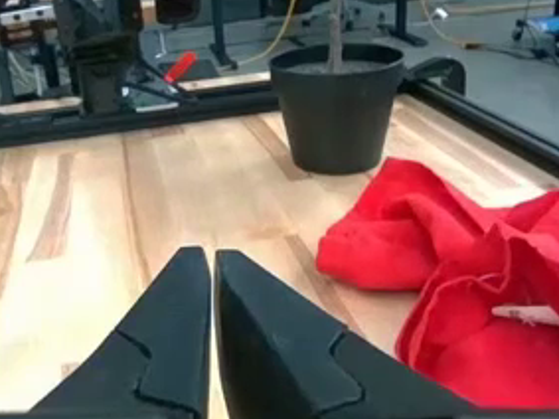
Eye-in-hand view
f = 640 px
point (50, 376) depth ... 354 mm
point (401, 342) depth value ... 370 mm
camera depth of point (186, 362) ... 68 mm
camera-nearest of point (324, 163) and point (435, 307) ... point (435, 307)
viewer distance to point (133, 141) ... 703 mm
